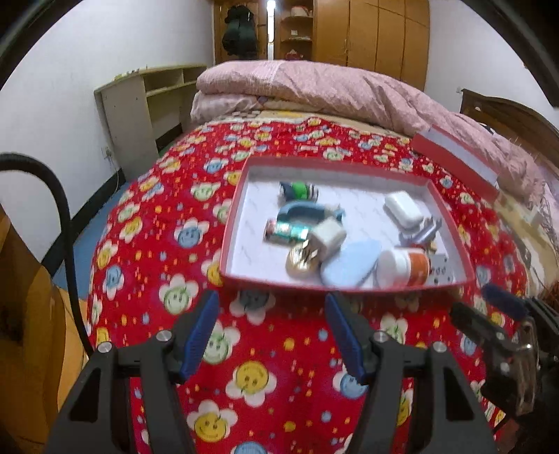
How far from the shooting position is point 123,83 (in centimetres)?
77.7

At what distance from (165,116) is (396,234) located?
6.521 feet

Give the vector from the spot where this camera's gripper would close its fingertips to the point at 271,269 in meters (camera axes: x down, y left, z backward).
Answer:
(-0.004, -0.002, -0.074)

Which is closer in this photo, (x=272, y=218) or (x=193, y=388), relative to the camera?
(x=193, y=388)

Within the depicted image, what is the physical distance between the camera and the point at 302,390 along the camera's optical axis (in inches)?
5.50

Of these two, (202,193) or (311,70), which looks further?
(311,70)

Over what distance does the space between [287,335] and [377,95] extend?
0.853 meters

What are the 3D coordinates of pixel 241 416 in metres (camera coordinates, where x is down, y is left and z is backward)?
(0.143, 0.022, -0.126)

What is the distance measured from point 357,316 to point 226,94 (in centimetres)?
86.5

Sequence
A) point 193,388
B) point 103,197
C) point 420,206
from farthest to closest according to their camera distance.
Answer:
1. point 103,197
2. point 420,206
3. point 193,388

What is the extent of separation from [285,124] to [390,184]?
0.344 m

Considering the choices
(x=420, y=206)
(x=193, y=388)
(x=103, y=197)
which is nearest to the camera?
(x=193, y=388)

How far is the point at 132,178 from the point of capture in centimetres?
128.3

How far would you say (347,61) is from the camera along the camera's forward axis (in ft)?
6.278

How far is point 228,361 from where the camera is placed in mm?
155

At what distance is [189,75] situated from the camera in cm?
140.9

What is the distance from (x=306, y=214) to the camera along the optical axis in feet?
0.781

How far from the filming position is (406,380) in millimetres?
134

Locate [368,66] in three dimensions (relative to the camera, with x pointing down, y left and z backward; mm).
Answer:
(-2238, -1283, -1890)

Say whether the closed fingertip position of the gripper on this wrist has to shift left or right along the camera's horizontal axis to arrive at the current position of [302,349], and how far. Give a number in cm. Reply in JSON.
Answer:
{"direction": "right", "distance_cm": 2.8}

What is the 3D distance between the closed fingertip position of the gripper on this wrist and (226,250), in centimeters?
7.6

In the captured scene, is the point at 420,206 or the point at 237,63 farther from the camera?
the point at 237,63

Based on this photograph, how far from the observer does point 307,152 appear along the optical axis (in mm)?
354

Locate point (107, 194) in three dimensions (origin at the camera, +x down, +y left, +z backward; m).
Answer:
(-0.297, 1.101, -1.121)

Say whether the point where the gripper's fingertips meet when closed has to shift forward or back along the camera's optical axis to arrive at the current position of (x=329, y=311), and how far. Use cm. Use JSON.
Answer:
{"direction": "back", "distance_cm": 2.2}

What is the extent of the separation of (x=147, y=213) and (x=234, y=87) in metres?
0.669

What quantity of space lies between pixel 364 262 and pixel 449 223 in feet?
0.521
